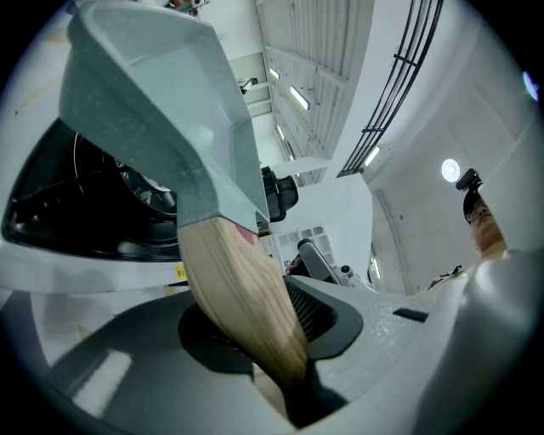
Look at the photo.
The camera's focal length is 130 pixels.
(1) How far is the surface at (375,155) from where the picture was taken?
Solution: 4.12 m
(2) Depth of the surface at (372,259) from the viewer?
Solution: 4.37 m
(3) What depth would a depth sensor at the camera report for the surface at (322,217)?
Solution: 3.14 m
(4) Could you estimate how far the surface at (337,167) is from the camera?
Solution: 2.79 m
(5) What's the camera's distance to the surface at (325,121)?
Solution: 2.41 m
(6) Give the depth of the surface at (277,228) relative to the camera.
Solution: 3.13 m
(7) Estimate depth: the surface at (359,132).
Solution: 1.79 m
(8) How much distance lies between the surface at (277,228) and the surface at (337,167), point to point?
Solution: 2.11 m
